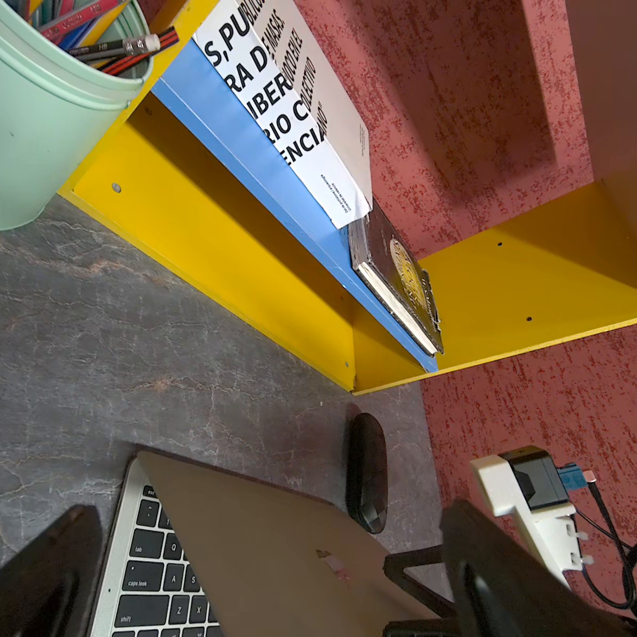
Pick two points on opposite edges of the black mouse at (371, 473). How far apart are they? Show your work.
Real size: about 6.1 cm
Edge pixels: (347, 473), (387, 473)
Size in pixels = 387 - 347 = 40 px
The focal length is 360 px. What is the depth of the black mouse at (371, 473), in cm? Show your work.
Depth = focal length * real size / size in pixels = 360 * 6.1 / 40 = 54.9 cm
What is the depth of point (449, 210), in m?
0.64
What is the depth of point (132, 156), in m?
0.38
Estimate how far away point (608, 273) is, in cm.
43.6
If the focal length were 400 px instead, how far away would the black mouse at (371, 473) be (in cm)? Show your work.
Depth = focal length * real size / size in pixels = 400 * 6.1 / 40 = 61.0 cm
